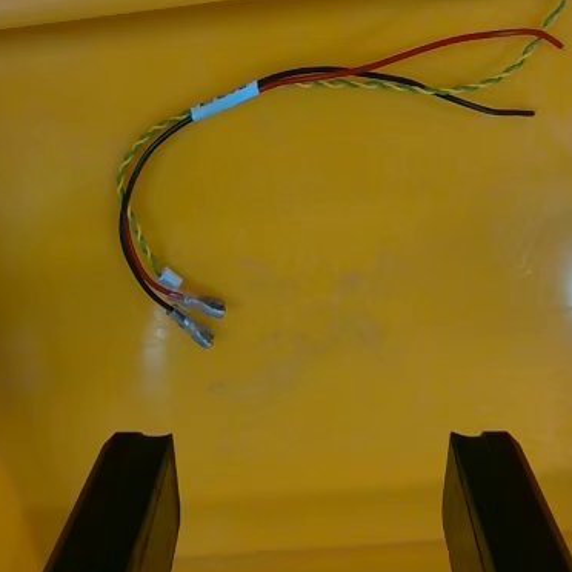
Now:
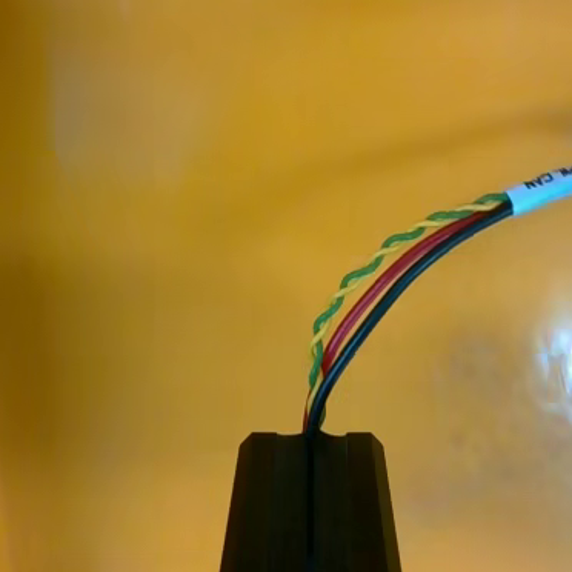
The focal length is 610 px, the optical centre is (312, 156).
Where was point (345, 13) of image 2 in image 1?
[111, 84]
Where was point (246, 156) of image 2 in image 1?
[81, 182]
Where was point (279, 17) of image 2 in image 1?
[73, 95]
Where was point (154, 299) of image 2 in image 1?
[54, 285]
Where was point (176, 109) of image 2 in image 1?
[30, 163]
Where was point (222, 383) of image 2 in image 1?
[115, 333]
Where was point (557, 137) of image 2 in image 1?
[265, 130]
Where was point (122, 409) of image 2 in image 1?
[56, 365]
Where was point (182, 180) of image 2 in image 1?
[47, 205]
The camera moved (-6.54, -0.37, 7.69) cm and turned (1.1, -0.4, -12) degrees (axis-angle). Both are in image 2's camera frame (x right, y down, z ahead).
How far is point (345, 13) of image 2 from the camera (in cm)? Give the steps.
Same point in image 1: (111, 84)
Lens distortion: small
Without the rotation = (111, 84) rotated by (-1.1, 0.4, 12) degrees = (134, 56)
Parallax in x = 134 - 345 = -211 px
Pixels from centre = 134 - 312 = -178 px
Depth = (focal length * move right - pixels from centre * move ahead) / parallax = (610 * (-6.54) - (-178) * 7.69) / (-211) = (-3989.4 - (-1368.82)) / (-211) = -2620.58 / (-211) = 12.4 cm
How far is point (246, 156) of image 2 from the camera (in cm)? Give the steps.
Same point in image 1: (81, 182)
Lens distortion: small
Without the rotation = (81, 182) rotated by (-1.1, 0.4, 12) degrees = (84, 146)
Parallax in x = 84 - 246 = -162 px
Pixels from centre = 84 - 312 = -228 px
Depth = (focal length * move right - pixels from centre * move ahead) / parallax = (610 * (-6.54) - (-228) * 7.69) / (-162) = (-3989.4 - (-1753.32)) / (-162) = -2236.08 / (-162) = 13.8 cm
